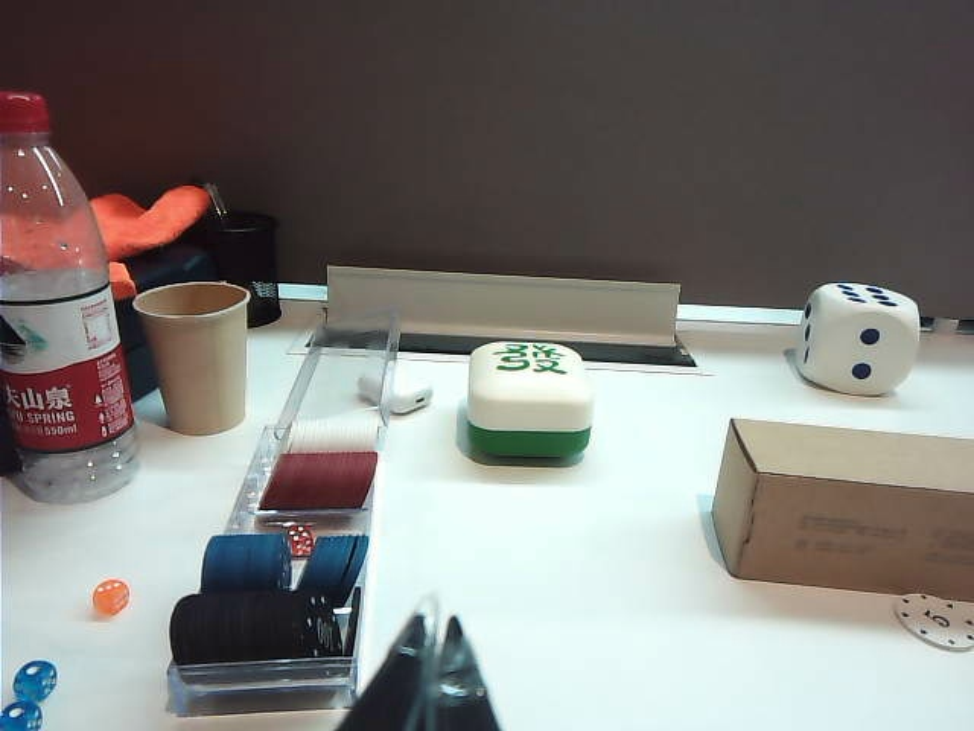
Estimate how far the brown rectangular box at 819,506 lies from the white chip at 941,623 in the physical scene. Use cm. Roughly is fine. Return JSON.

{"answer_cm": 8}

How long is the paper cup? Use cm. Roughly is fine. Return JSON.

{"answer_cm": 11}

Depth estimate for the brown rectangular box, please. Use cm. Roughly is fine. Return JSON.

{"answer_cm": 36}

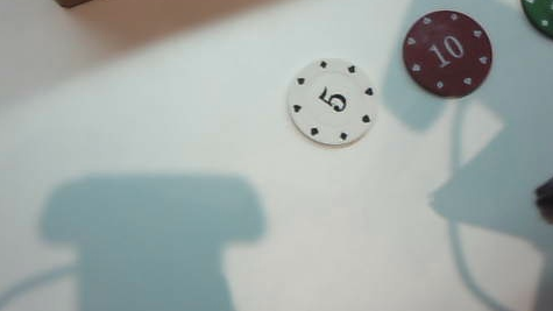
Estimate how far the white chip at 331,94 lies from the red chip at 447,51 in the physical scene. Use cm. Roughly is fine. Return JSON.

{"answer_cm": 6}

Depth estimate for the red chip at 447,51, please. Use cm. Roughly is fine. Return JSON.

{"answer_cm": 23}

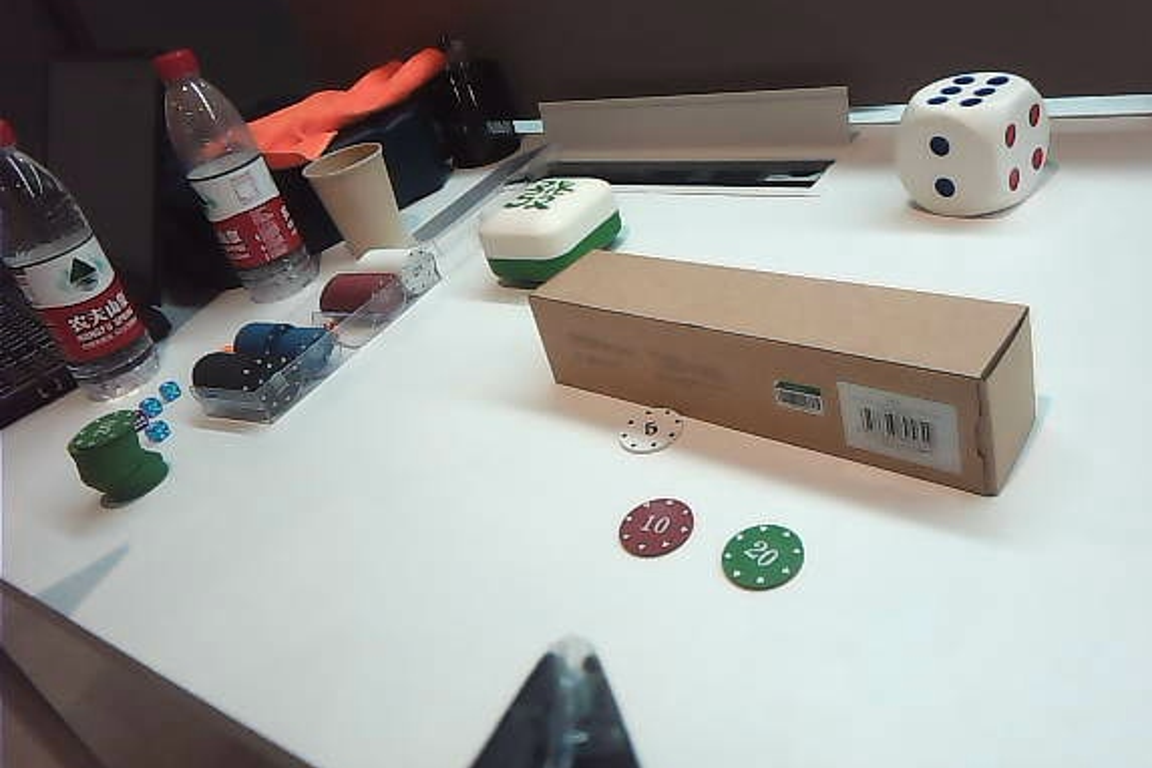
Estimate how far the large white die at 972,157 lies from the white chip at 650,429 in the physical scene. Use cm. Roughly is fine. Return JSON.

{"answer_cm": 30}

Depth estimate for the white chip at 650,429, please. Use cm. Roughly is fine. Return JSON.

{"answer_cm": 53}

